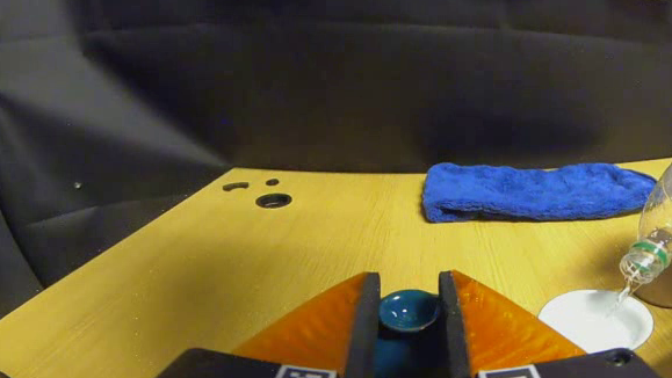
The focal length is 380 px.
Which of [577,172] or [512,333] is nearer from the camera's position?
[512,333]

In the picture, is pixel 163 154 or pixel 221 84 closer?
pixel 221 84

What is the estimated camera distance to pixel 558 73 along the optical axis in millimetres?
458

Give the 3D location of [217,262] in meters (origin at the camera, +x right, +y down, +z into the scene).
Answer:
(-0.136, 0.100, 0.410)

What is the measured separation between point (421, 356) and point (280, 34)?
1.672ft

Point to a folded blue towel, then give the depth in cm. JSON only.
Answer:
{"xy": [530, 191], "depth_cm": 49.6}

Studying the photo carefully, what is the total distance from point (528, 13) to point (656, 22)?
0.231 meters

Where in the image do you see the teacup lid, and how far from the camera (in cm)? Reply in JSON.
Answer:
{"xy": [407, 336], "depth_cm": 12.0}

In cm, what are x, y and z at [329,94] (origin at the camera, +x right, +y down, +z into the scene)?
(-1.3, -16.1, 55.5)

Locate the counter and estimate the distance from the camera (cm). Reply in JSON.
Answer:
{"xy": [308, 249], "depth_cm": 44.0}

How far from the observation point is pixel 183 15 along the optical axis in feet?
1.624

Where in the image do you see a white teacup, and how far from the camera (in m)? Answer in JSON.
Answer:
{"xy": [597, 321], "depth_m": 0.222}

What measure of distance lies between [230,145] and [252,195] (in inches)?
5.09

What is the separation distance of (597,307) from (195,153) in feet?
2.209

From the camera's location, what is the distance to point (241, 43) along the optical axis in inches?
20.38

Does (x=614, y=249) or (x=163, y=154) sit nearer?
(x=614, y=249)

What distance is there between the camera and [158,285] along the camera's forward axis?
35.7cm

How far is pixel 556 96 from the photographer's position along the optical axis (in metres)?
0.481

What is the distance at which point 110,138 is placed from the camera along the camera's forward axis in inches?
25.29

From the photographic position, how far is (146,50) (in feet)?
1.771

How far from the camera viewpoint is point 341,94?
55.1 centimetres
